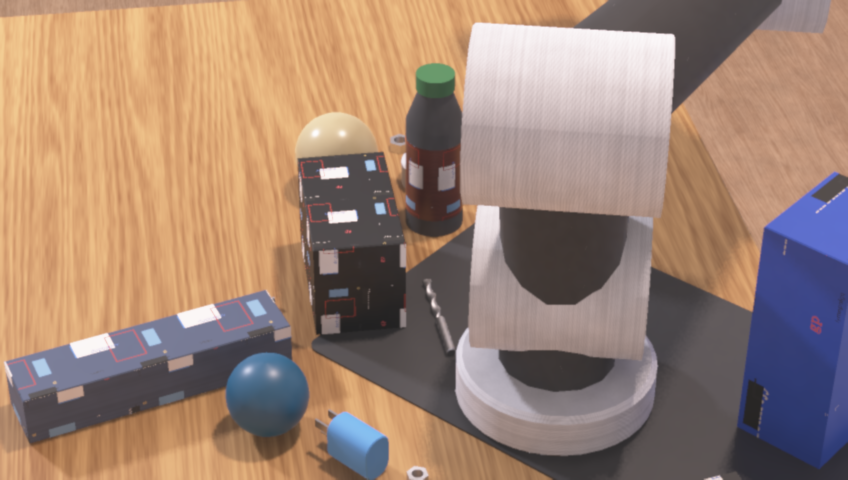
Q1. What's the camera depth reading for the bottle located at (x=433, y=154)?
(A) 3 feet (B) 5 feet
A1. B

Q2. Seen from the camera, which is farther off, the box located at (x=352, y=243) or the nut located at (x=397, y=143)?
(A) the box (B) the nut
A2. B

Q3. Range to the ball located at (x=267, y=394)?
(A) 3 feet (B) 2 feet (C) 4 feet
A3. C

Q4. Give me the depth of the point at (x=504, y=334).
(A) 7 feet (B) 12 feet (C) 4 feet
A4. C

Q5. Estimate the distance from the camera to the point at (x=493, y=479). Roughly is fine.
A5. 4 feet.

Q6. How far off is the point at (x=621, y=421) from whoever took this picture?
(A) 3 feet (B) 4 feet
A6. B

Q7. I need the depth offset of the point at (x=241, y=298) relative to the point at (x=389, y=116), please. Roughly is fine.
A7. -1 foot.

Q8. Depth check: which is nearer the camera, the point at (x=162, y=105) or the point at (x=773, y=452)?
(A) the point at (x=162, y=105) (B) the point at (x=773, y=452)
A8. B

